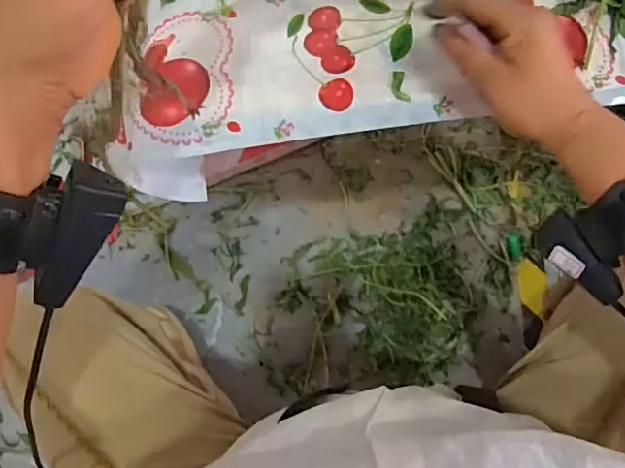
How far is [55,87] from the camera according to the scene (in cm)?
20.9

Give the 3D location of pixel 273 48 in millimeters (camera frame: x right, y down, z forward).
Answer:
(-30, -143, 444)

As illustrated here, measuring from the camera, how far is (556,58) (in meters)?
0.318

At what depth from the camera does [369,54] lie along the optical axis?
16.92 inches

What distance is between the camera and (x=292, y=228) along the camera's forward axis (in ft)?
3.089

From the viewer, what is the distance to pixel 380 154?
3.111 ft

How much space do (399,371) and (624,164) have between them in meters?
0.596

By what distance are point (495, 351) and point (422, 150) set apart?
1.110 feet

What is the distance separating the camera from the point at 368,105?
425mm

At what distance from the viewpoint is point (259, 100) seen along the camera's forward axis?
435 mm

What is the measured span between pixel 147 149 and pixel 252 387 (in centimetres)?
55.8

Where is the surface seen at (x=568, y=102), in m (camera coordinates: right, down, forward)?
(0.148, -0.074, 0.315)

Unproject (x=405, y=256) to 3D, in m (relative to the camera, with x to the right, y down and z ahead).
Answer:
(0.141, 0.034, 0.895)

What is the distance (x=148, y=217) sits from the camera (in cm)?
97.9

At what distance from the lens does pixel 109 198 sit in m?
0.274
